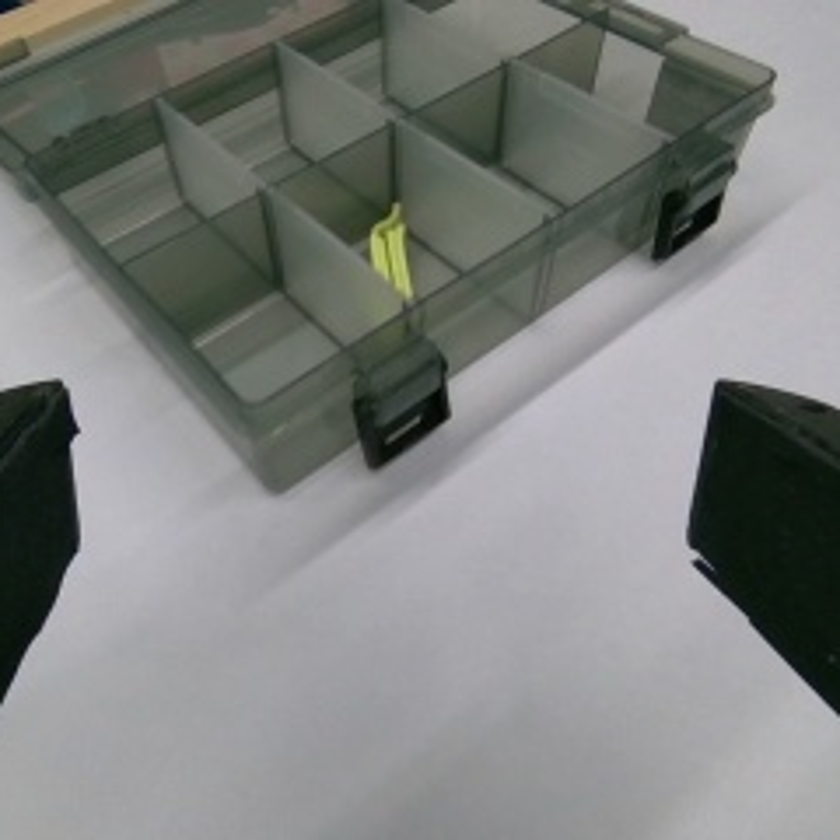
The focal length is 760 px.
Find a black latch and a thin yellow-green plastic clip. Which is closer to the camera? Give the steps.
Black latch: at (400, 404), depth ≈ 18.7 cm
Thin yellow-green plastic clip: at (386, 236), depth ≈ 24.5 cm
Depths: 18.7 < 24.5
Closer: black latch
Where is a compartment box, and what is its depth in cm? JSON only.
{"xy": [257, 85], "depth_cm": 26.7}
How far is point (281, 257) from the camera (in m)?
0.230
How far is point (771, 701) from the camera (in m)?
0.162
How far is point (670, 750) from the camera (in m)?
0.158
